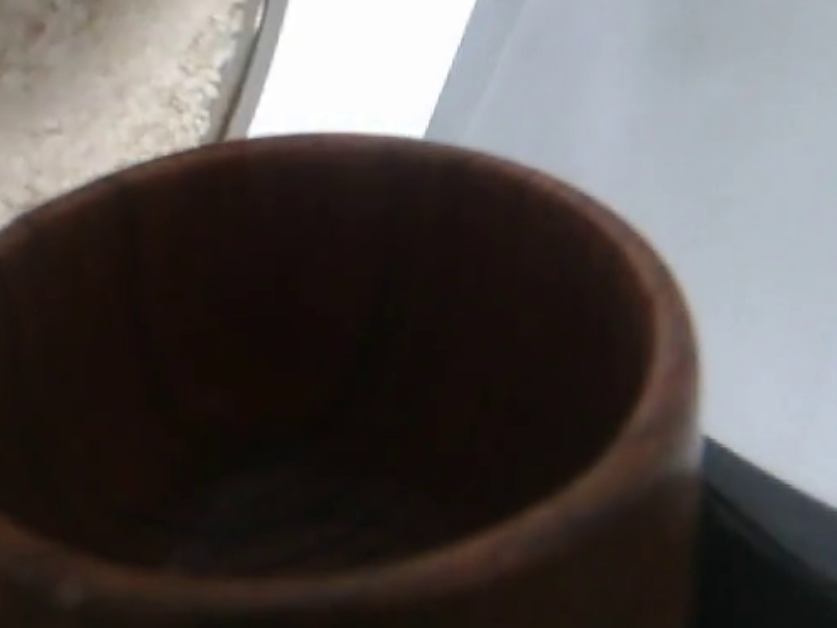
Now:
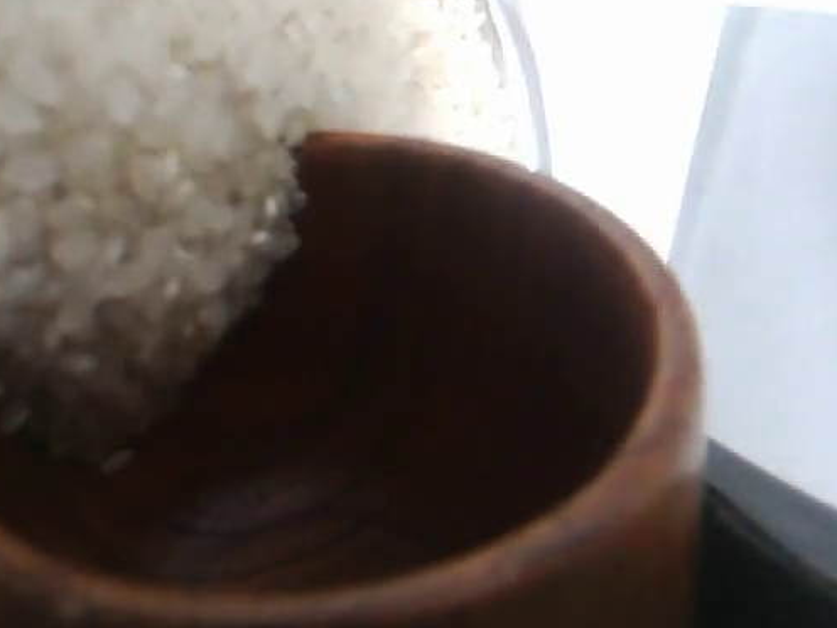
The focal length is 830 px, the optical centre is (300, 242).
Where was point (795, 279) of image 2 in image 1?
[587, 69]
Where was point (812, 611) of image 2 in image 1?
on the gripper
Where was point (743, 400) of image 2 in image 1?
hidden
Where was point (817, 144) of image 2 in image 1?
out of view
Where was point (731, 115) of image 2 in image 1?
out of view
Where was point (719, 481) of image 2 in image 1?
on the gripper
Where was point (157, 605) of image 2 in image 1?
on the gripper
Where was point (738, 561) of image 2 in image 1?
on the gripper
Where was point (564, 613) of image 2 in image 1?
on the gripper
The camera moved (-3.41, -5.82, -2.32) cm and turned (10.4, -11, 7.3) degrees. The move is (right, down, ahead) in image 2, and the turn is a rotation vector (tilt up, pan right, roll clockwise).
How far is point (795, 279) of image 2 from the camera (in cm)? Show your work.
In image 1: (587, 69)
Lens distortion: small
Corrected for the turn = (587, 69) rotated by (-10.4, 11, -7.3) degrees = (753, 166)
Disparity in y = 166 - 279 = -113 px
Pixels from centre = 166 - 242 = -76 px
Depth = (focal length * move down - pixels from centre * move ahead) / disparity = (830 * (-5.82) - (-76) * (-2.32)) / (-113) = (-4830.6 - 176.32) / (-113) = -5006.92 / (-113) = 44.3 cm
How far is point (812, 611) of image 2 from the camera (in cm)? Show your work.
In image 1: it moves with the camera, so can't triangulate
Depth by eye ~ 6.9 cm
